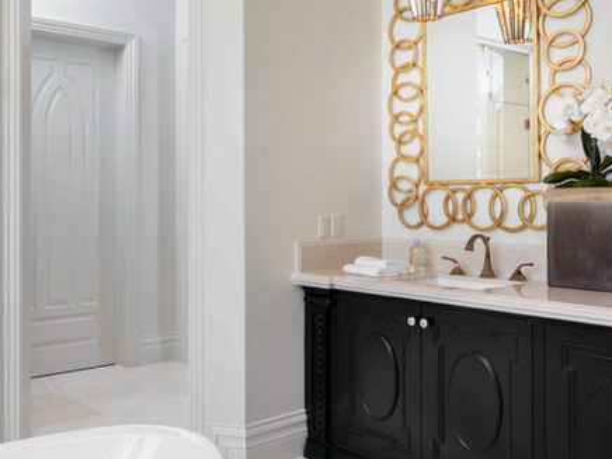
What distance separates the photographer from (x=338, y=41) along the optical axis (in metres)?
3.19

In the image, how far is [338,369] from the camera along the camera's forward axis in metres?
2.97

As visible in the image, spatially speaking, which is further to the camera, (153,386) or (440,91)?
(153,386)

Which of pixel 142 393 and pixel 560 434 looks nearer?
pixel 560 434

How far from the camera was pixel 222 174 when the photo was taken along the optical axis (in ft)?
9.33

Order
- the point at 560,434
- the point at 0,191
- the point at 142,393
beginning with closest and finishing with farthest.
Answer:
the point at 560,434
the point at 0,191
the point at 142,393

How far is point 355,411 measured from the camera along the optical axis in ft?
9.52

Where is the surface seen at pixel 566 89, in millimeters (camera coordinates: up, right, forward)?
(553, 1006, 2749)

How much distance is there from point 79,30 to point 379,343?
2.81 m

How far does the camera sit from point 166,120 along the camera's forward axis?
4614 millimetres

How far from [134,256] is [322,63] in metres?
2.07

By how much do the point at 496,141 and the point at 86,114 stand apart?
8.91 ft

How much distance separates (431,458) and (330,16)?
1.95 meters

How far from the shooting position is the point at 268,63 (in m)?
2.89

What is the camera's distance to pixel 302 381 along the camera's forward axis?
310 cm

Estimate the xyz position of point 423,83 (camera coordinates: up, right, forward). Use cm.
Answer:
(68, 53, 322)

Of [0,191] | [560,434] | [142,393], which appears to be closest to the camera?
[560,434]

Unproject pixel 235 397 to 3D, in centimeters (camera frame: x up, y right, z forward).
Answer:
(-70, -31, 286)

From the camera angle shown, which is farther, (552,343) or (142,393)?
(142,393)

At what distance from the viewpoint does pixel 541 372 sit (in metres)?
2.30

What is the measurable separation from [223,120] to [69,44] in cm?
204

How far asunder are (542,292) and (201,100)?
5.00 feet

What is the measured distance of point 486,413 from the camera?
8.00 feet
